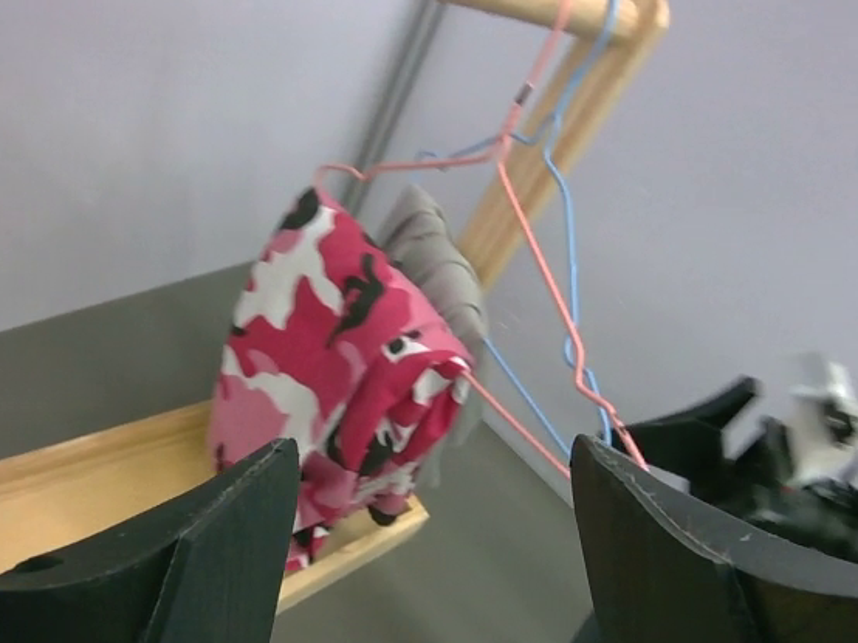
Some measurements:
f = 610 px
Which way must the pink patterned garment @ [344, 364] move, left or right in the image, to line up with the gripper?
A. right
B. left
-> A.
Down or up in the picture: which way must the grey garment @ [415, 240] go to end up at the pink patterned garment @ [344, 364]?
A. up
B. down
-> B.
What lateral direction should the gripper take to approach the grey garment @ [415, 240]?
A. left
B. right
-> A.
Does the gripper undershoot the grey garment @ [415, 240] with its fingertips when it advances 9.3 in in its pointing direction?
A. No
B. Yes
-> B.
